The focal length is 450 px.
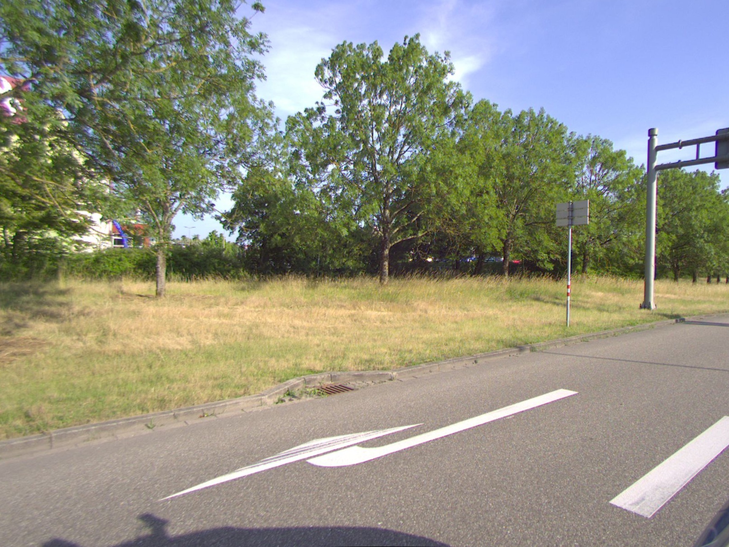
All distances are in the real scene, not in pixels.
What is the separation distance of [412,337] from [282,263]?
21583 mm

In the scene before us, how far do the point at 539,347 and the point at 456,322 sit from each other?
3.32m

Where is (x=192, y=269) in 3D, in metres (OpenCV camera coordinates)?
(-9.91, -0.21, 26.59)

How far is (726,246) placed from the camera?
40.9m

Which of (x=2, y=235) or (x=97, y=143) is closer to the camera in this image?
(x=97, y=143)

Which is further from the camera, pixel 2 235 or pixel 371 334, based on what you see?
pixel 2 235

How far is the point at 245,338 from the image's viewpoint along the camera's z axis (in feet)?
29.8

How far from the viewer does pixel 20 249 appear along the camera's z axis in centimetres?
2272

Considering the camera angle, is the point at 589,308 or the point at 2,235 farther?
the point at 2,235

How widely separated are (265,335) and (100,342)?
2834 mm

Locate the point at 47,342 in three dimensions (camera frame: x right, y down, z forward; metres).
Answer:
(-5.61, 1.17, 8.32)

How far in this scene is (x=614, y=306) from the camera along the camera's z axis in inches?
713

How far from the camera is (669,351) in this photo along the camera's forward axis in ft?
27.9

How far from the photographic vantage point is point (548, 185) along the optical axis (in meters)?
23.5

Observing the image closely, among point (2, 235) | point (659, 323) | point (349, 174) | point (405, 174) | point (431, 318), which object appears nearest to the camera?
point (431, 318)

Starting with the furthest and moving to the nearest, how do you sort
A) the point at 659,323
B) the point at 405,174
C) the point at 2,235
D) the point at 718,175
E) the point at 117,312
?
the point at 718,175, the point at 2,235, the point at 405,174, the point at 659,323, the point at 117,312

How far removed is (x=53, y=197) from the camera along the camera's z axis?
277 inches

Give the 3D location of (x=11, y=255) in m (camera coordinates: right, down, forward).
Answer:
(-16.96, -0.86, 22.59)

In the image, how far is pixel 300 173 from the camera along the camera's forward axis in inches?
694

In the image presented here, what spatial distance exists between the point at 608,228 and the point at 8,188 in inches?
1462

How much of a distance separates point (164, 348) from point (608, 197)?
3337 cm

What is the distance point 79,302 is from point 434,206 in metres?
14.3

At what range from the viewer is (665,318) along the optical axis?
1438cm
